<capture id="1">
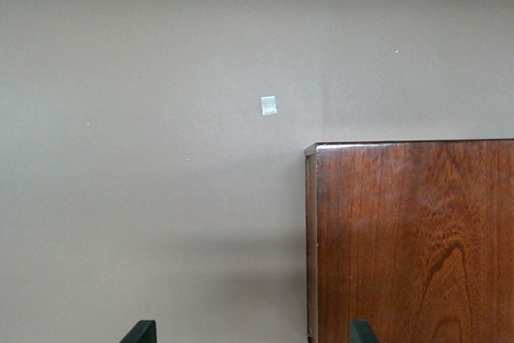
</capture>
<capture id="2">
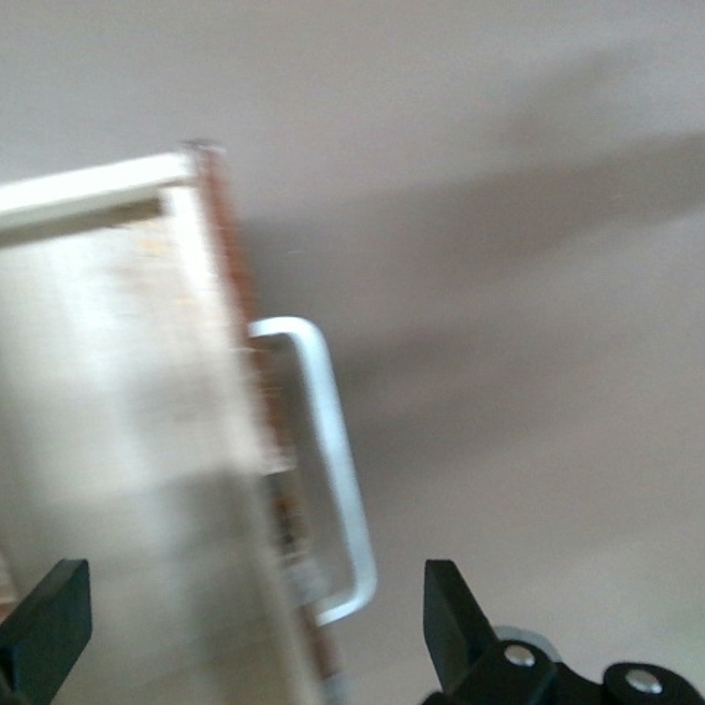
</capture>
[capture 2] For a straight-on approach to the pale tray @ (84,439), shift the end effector 9.9 centimeters to the left and 0.9 centimeters up.
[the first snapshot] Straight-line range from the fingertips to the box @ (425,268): 27.3 centimeters.
